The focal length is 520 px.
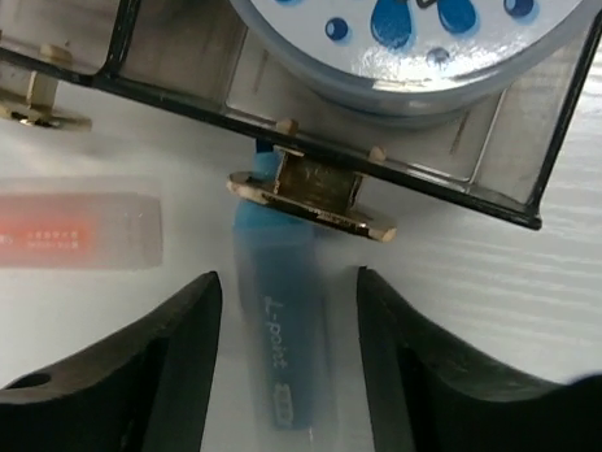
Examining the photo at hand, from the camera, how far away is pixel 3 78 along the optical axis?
0.119 metres

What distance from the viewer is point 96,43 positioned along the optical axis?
5.99 inches

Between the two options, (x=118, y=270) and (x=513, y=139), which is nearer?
(x=513, y=139)

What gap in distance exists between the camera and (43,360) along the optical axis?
0.173 metres

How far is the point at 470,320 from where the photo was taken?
0.481 feet

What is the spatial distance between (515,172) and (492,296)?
0.035 meters

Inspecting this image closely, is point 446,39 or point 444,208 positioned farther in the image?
point 444,208

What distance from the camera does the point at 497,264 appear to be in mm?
143

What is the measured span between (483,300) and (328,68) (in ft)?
0.316

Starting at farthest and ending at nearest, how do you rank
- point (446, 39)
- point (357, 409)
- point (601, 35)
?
1. point (357, 409)
2. point (601, 35)
3. point (446, 39)

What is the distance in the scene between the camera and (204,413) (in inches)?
4.93

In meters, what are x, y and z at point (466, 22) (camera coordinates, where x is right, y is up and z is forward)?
(0.023, 0.028, 0.069)

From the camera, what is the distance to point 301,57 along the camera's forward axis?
2.95 inches

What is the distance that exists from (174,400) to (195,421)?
0.81 inches

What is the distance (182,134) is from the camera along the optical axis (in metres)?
0.153

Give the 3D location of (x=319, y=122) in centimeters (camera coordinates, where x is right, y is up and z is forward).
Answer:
(0.5, 2.9, 14.4)

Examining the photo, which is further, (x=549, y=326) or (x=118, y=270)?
(x=118, y=270)

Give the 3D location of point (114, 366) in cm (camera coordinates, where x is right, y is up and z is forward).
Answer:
(-3.0, -2.2, 8.2)

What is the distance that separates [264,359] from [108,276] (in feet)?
0.193

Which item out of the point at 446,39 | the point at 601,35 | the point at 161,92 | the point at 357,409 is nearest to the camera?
the point at 446,39

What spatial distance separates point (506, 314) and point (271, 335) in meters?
0.067

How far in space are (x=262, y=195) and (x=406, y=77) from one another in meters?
0.046

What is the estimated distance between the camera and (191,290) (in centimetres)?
12.6
